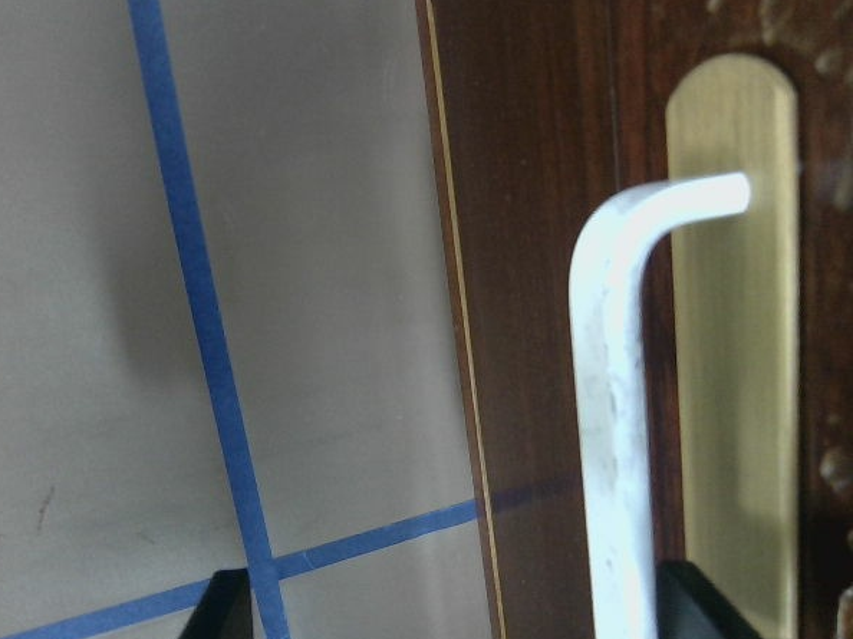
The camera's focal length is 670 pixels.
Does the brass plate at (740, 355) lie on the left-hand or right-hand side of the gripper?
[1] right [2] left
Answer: [1] right
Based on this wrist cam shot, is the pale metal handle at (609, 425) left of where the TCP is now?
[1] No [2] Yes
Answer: [1] No
